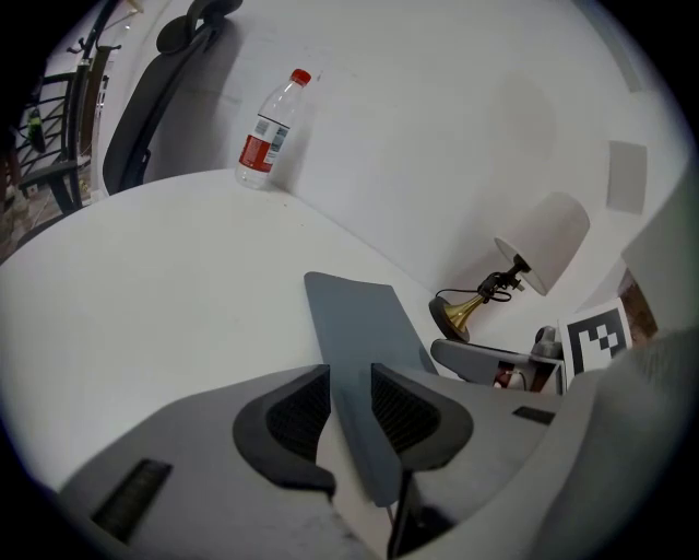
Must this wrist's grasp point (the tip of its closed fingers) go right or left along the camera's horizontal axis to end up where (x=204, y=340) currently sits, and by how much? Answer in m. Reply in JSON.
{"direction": "left", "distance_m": 0.107}

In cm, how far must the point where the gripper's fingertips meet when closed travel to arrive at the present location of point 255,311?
9.4

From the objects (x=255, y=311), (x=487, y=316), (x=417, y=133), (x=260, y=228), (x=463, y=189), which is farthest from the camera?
(x=487, y=316)

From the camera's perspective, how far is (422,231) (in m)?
0.36

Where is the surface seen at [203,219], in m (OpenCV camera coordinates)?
(-0.175, -0.073, 0.151)

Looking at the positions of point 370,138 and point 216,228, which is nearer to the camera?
point 216,228

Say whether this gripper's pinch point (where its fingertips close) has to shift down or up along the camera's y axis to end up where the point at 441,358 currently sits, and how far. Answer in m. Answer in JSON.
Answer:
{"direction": "down", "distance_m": 0.030}

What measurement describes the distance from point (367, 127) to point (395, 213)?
0.633 ft

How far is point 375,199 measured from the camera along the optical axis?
33.9 centimetres

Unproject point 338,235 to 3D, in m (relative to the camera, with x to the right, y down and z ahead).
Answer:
(-0.027, -0.093, 0.337)

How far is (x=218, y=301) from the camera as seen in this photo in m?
0.11

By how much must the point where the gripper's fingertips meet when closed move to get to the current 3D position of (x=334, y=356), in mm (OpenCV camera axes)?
(-23, 16, 32)

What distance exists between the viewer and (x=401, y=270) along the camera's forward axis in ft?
1.38

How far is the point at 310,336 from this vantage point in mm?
143

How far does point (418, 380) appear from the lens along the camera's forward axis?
0.08 metres

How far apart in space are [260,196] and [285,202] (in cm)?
5.2

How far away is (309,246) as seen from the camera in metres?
0.24

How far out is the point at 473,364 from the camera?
4.72 inches

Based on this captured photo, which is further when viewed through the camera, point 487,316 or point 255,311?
point 487,316

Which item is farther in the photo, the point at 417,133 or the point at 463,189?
the point at 463,189

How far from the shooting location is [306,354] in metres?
0.13

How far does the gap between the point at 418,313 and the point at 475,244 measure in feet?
0.79

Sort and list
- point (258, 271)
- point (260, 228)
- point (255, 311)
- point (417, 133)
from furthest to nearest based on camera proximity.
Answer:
1. point (417, 133)
2. point (260, 228)
3. point (258, 271)
4. point (255, 311)

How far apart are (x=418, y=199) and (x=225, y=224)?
0.36 metres

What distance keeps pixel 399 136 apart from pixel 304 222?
0.851ft

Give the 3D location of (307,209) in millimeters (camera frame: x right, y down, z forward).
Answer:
(-96, -157, 342)
